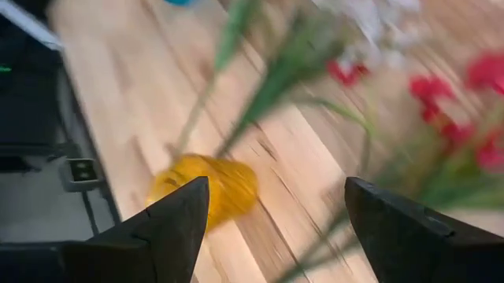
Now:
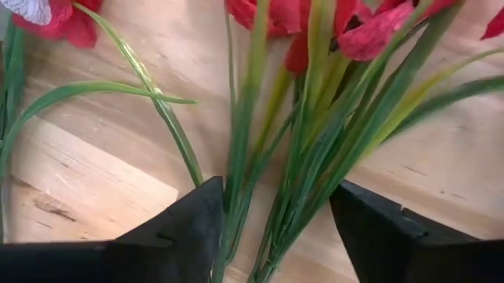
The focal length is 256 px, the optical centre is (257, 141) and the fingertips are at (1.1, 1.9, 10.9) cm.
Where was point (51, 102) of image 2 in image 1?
[307, 101]
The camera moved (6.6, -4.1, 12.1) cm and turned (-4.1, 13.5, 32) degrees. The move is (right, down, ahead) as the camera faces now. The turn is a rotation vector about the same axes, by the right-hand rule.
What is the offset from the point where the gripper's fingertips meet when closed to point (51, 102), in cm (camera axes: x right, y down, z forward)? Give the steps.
Match in image 1: (307, 101)
Lens distortion: small
With the camera's turn undone = (307, 101) rotated by (4.1, -13.5, -32) degrees = (215, 79)
Parallax in x = 215 - 51 = 164 px
Pixels from centre = 215 - 257 = -42 px
Depth = (focal length · move right - pixels from centre · move ahead) / parallax = (256 · 6.6 - (-42) · 12.1) / 164 = (1689.6 - (-508.2)) / 164 = 2197.8 / 164 = 13.4 cm
Right of the camera = (x - centre x) · depth / focal length = (51 - 257) · 13.4 / 256 = -10.8 cm
Down from the camera = (y - centre y) · depth / focal length = (102 - 141) · 13.4 / 256 = -2.0 cm
Offset = (right, down, depth) - fingertips = (-10.8, -2.0, 13.4) - (1.1, 1.9, 10.9) = (-11.9, -3.9, 2.5) cm
Between the fingers? no
